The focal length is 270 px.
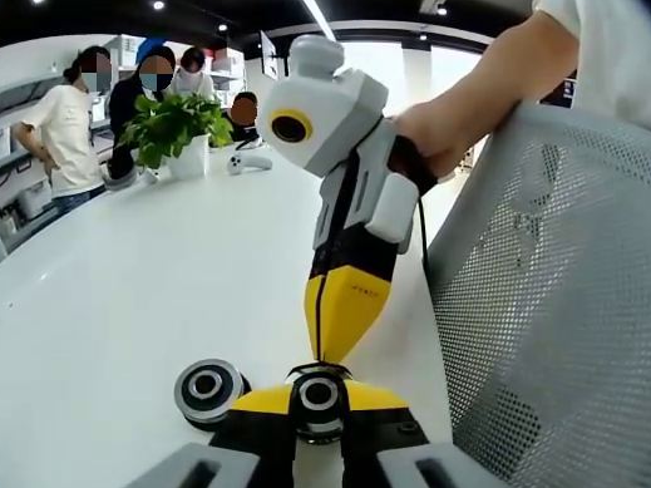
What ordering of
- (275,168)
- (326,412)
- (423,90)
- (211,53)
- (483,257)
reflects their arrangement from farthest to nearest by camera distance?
(423,90) > (211,53) > (275,168) > (483,257) > (326,412)

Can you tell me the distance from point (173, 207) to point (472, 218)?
0.52 m

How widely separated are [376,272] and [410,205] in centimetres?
3.8

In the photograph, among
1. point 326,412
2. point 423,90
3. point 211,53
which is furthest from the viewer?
point 423,90

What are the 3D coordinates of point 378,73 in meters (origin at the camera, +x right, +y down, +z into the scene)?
(1.057, -3.518, 4.541)

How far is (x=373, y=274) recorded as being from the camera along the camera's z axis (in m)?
0.12

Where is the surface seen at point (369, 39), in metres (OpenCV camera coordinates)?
(0.896, -4.319, 4.280)

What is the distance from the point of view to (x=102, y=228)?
0.43 meters

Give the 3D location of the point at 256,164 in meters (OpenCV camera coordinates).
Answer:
(-0.194, -0.225, 0.710)

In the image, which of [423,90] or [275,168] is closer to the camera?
[275,168]

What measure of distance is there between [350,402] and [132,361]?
0.17m

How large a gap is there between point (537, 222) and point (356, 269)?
5.99 inches

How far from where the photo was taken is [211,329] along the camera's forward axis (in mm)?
183

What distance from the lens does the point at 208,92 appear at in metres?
1.54

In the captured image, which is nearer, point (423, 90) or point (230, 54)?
point (230, 54)

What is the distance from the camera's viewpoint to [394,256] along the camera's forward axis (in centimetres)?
13.0

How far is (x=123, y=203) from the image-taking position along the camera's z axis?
598 mm

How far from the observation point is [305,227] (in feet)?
1.12

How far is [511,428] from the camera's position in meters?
0.10

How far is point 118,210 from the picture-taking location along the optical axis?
54.2 cm

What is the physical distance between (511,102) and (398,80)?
220.49 inches

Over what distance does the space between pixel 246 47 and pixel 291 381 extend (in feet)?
19.71

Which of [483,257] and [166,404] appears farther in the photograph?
[483,257]
